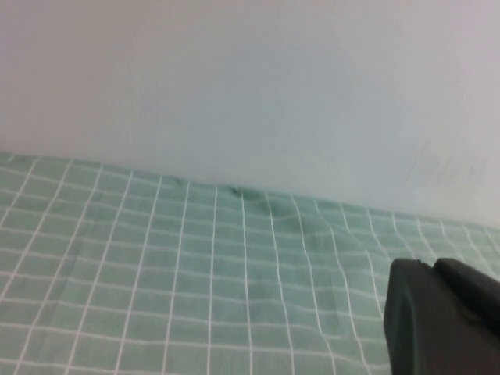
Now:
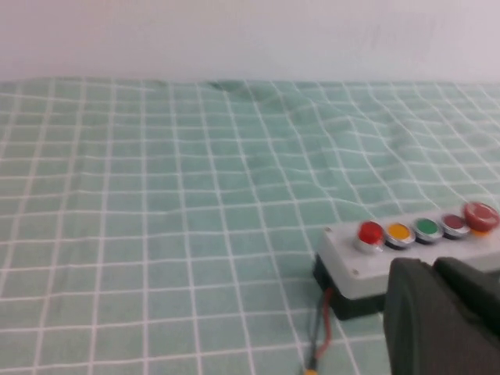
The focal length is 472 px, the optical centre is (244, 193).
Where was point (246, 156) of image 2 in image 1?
[249, 282]
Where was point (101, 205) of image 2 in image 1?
[81, 322]
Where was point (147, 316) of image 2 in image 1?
out of view
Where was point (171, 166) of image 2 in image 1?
[166, 282]
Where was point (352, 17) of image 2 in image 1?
[384, 148]
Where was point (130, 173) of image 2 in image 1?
[123, 284]
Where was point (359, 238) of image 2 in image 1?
out of view
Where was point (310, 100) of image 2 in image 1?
[328, 224]
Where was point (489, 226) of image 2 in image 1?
out of view
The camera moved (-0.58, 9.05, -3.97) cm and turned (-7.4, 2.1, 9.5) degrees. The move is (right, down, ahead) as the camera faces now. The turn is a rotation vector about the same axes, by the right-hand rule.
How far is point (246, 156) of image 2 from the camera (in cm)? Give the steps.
In image 1: (249, 282)
Lens distortion: small
Without the rotation = (249, 282) rotated by (7.4, -2.1, -9.5) degrees = (241, 220)
Shift in y = 220 - 156 = 64 px
Pixels from centre = 220 - 193 = 27 px
Depth = (focal length * move down - pixels from centre * move ahead) / shift = (472 * 9.05 - 27 * (-3.97)) / 64 = (4271.6 - (-107.19)) / 64 = 4378.79 / 64 = 68.4 cm
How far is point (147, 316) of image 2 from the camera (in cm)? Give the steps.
In image 1: out of view, so can't triangulate
Depth ≈ 47.0 cm
